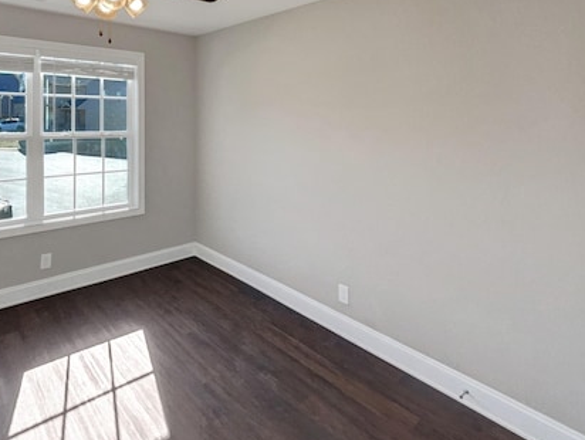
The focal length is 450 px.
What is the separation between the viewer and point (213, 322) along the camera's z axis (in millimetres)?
3510

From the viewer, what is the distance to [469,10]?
99.8 inches

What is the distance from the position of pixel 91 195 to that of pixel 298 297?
7.36ft

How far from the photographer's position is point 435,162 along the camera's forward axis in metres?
2.78

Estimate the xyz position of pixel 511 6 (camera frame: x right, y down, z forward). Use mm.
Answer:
(1081, -1064, 2375)

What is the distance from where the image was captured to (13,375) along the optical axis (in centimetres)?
264

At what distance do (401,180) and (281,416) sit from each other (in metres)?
1.63

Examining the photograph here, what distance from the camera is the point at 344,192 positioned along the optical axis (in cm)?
334

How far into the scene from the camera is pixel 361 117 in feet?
10.4

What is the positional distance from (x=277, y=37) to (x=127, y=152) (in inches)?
74.3

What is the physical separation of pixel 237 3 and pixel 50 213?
2437 millimetres

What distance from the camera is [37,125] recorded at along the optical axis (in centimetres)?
368

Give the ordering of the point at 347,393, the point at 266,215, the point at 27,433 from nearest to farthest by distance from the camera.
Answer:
the point at 27,433, the point at 347,393, the point at 266,215

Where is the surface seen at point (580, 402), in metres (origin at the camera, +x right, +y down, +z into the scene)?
(1.38, 0.89, 2.28)

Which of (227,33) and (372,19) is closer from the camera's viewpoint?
(372,19)

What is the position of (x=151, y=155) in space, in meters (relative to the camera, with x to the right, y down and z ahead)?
(-1.47, -0.67, 4.51)

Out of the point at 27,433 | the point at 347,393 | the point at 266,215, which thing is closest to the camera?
the point at 27,433

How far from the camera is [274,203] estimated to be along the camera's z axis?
3.98 metres

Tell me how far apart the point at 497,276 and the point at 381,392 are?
97 centimetres

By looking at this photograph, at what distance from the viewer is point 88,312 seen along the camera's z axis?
11.7ft

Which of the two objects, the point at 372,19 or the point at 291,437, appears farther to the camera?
the point at 372,19

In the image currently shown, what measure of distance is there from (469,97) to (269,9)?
183 centimetres

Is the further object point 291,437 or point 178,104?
point 178,104
